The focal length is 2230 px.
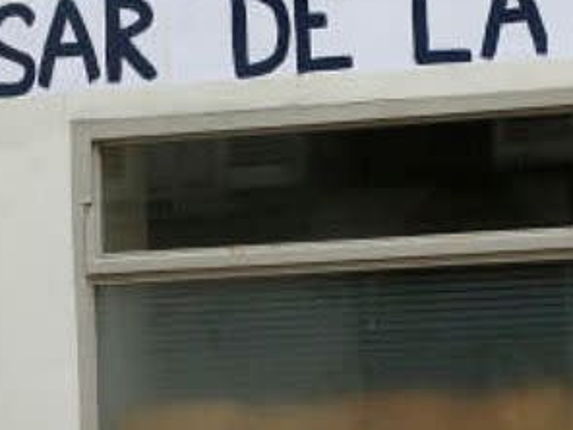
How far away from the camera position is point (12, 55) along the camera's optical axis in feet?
25.6

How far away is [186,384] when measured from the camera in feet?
25.4

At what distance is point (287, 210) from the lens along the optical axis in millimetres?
7624

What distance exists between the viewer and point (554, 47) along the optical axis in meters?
7.33

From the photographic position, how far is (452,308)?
7.47m

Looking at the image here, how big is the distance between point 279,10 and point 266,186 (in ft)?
1.97

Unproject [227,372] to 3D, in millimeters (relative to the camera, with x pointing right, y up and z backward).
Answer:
(-204, -546, -7692)

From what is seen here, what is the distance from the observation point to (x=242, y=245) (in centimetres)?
764

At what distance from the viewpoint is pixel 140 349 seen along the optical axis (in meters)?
7.77

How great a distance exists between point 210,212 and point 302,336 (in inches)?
21.2

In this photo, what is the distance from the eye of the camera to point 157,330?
7752 mm

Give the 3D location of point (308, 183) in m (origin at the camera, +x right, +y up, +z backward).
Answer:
(0.08, 0.11, -7.61)

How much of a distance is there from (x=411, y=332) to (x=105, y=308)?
1.08 m

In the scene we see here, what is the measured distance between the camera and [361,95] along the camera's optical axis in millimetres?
7506

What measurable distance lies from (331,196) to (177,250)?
1.88 ft

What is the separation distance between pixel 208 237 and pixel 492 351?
106 cm

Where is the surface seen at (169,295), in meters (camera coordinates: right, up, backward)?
(-0.41, -0.28, -7.75)

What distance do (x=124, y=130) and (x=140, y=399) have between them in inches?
36.9
